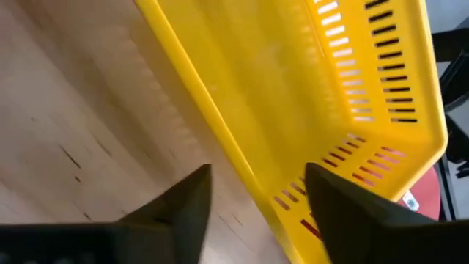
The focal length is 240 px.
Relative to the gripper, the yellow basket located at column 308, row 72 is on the right.
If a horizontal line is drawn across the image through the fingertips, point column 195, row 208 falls below it.
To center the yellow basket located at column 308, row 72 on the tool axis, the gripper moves 1.4 in right and 1.5 in up.
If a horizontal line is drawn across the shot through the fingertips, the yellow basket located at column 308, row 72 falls above it.
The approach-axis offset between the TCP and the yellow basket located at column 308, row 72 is 2.6 in.
